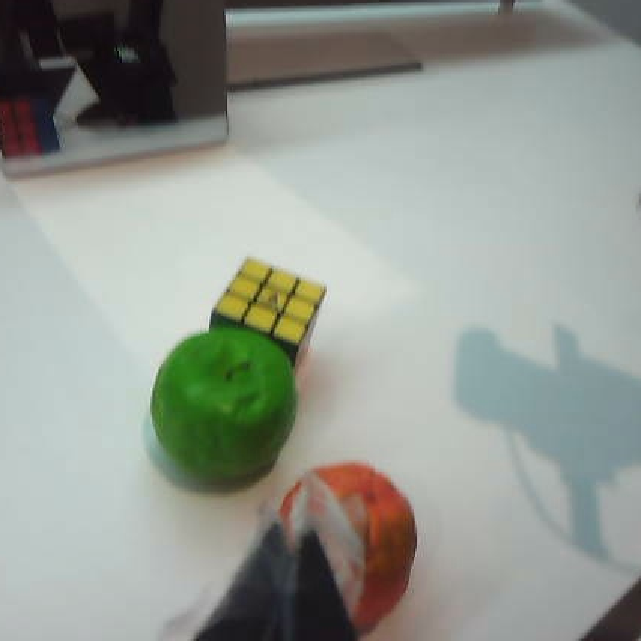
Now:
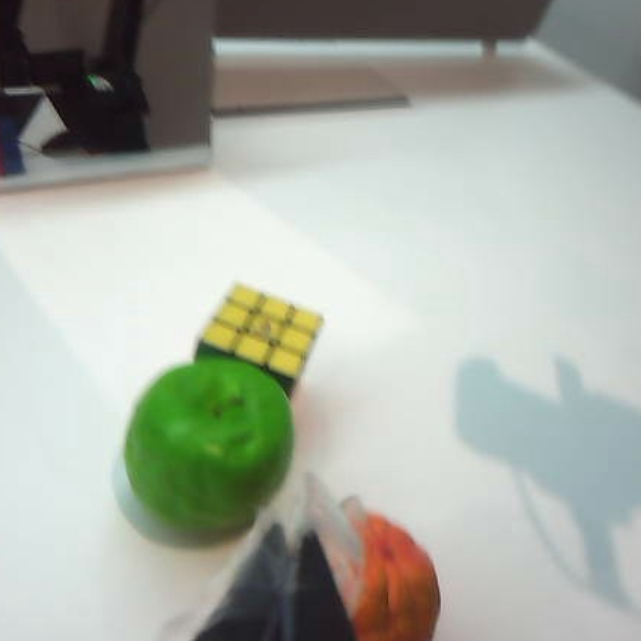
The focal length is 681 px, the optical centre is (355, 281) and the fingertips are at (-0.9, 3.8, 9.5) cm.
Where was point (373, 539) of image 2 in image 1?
[359, 486]
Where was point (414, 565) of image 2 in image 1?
[393, 508]
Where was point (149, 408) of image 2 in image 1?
[171, 371]
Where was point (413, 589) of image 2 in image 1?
[391, 527]
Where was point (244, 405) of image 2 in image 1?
[251, 369]
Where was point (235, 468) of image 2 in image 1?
[244, 423]
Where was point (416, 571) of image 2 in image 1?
[394, 512]
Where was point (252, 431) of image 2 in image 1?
[258, 392]
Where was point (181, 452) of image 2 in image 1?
[198, 409]
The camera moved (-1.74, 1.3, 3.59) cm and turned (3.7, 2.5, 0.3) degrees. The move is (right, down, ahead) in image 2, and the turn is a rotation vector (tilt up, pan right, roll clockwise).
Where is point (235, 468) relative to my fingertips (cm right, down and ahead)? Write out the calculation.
Match in image 1: (244, 423)
Lens distortion: small
Without the rotation = (244, 423) rotated by (-3.7, -2.5, -0.3) degrees = (212, 472)
Disparity in x = 212 - 235 = -23 px
Pixels from centre = 212 - 355 = -143 px
Depth = (focal length * move right - pixels from centre * move ahead) / disparity = (681 * (-1.74) - (-143) * 3.59) / (-23) = (-1184.94 - (-513.37)) / (-23) = -671.57 / (-23) = 29.2 cm
Right of the camera = (x - centre x) * depth / focal length = (235 - 355) * 29.2 / 681 = -5.1 cm
Down from the camera = (y - centre y) * depth / focal length = (468 - 281) * 29.2 / 681 = 8.0 cm
Offset = (right, down, depth) - fingertips = (-5.1, 8.0, 29.2) - (-0.9, 3.8, 9.5) = (-4.2, 4.2, 19.7) cm
Between the fingers? no
